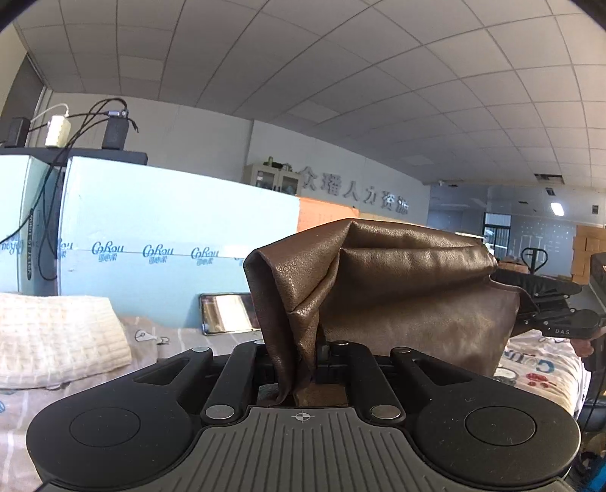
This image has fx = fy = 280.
Seen from the camera, the brown garment @ <398, 288> lies at a depth of 0.13 metres.
The segment joining the brown garment @ <398, 288> and the spot at pixel <352, 143> has a length of 4.98 metres.
The spot at pixel <428, 214> sits 6.28 metres from the camera.
The camera is separated from the spot at pixel <352, 143> by 4.59 metres.
The camera sees the spot at pixel <279, 311> at a depth of 0.10 metres.
